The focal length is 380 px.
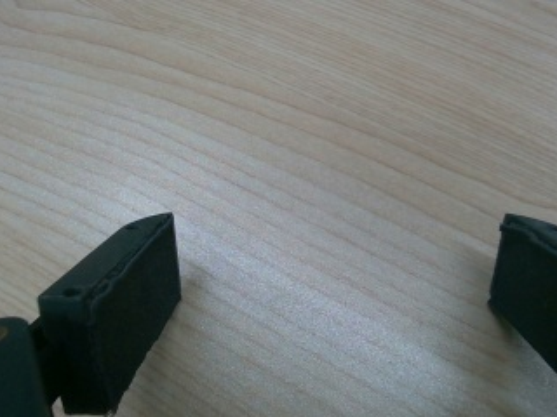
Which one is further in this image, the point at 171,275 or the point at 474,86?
the point at 474,86

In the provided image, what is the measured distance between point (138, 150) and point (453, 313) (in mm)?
108

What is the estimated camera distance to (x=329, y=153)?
123mm

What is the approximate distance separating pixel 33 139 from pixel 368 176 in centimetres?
11.2

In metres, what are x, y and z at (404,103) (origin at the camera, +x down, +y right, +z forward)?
(-0.037, 0.044, 0.130)

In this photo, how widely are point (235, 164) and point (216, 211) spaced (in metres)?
0.017

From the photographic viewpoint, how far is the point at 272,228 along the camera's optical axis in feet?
0.368

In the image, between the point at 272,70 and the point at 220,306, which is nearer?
the point at 220,306

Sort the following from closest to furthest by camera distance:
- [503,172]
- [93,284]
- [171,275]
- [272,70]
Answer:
[93,284]
[171,275]
[503,172]
[272,70]

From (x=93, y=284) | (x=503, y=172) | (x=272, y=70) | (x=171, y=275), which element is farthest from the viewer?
(x=272, y=70)

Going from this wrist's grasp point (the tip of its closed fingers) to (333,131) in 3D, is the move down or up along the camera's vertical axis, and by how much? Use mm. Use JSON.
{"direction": "up", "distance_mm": 32}

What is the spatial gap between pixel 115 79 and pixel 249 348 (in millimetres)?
109

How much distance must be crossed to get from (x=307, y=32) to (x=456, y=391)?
0.439ft

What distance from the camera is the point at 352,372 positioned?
0.093 m

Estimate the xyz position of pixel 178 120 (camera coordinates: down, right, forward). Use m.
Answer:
(-0.030, -0.034, 0.132)

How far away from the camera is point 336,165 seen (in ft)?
0.394

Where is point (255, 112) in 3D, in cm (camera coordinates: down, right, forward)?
(-3.4, -0.8, 13.2)

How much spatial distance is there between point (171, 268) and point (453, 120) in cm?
10.2

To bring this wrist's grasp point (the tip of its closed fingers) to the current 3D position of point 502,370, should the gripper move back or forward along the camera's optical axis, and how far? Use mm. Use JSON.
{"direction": "back", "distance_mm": 21}

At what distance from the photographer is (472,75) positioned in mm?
134

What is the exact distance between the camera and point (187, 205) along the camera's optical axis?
117 mm

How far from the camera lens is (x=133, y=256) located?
0.071 metres

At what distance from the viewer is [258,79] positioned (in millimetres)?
139

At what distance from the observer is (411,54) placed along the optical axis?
14.1cm

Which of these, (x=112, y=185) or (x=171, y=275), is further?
(x=112, y=185)

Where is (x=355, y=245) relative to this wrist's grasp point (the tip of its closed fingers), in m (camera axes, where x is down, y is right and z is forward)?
(0.004, 0.006, -0.004)

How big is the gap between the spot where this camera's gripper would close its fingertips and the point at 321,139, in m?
0.032
